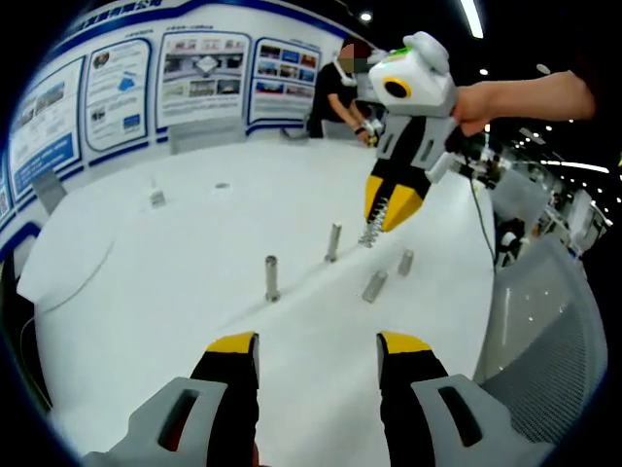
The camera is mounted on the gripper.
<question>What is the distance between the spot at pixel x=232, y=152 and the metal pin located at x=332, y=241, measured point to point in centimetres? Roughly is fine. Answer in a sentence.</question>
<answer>As the crow flies, the spot at pixel x=232, y=152 to the metal pin located at x=332, y=241 is 74 centimetres.</answer>
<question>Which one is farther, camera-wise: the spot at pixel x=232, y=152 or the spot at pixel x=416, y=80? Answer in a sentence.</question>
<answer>In this photo, of the spot at pixel x=232, y=152 and the spot at pixel x=416, y=80, the more distant one is the spot at pixel x=232, y=152.</answer>
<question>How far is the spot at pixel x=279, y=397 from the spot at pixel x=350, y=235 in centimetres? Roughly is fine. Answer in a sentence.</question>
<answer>A straight line from the spot at pixel x=279, y=397 to the spot at pixel x=350, y=235 would be 27 centimetres long.</answer>
